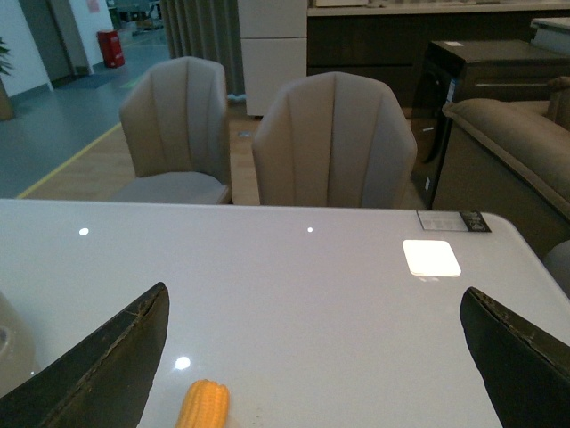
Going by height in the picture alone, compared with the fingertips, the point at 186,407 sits lower.
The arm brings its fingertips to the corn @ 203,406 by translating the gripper 9.4cm left, 28.7cm down and 14.6cm forward.
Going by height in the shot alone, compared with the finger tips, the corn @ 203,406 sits lower.
